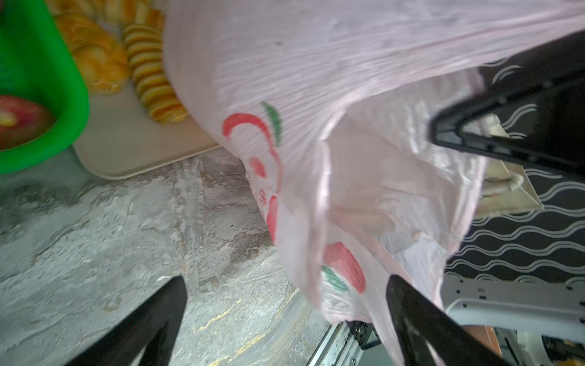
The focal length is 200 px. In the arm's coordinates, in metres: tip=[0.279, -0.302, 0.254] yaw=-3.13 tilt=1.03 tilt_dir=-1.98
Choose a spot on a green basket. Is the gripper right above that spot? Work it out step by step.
Green basket: at (49, 69)
Spot straight below the gripper: (183, 280)
Error right in the picture ≈ -0.169 m
Error up in the picture ≈ 0.177 m
Picture right, in the arm's axes = (cos(yaw), sin(yaw)) = (cos(-3.13), sin(-3.13)) = (-1.000, -0.012)
Picture up, in the arm's axes = (-sin(yaw), cos(yaw)) = (0.012, -1.000)
Move = error right × picture right + error up × picture up = -0.169 × (-1.000, -0.012) + 0.177 × (0.012, -1.000) = (0.171, -0.175) m
Target = tip + move = (0.279, -0.302) + (0.171, -0.175) = (0.450, -0.477) m
Length of the move = √(0.171² + (-0.175)²) = 0.245 m
Lined up (within 0.02 m)? 0.245 ≥ 0.02, so no
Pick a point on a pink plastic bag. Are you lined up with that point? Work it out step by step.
Pink plastic bag: at (313, 84)
Spot straight below the gripper: (183, 280)
Error right in the picture ≈ -0.001 m
Error up in the picture ≈ 0.092 m
Picture right, in the arm's axes = (cos(yaw), sin(yaw)) = (cos(-3.13), sin(-3.13)) = (-1.000, -0.012)
Picture up, in the arm's axes = (-sin(yaw), cos(yaw)) = (0.012, -1.000)
Move = error right × picture right + error up × picture up = -0.001 × (-1.000, -0.012) + 0.092 × (0.012, -1.000) = (0.002, -0.092) m
Target = tip + move = (0.279, -0.302) + (0.002, -0.092) = (0.281, -0.394) m
Length of the move = √(0.002² + (-0.092)²) = 0.092 m
Lined up (within 0.02 m)? 0.092 ≥ 0.02, so no
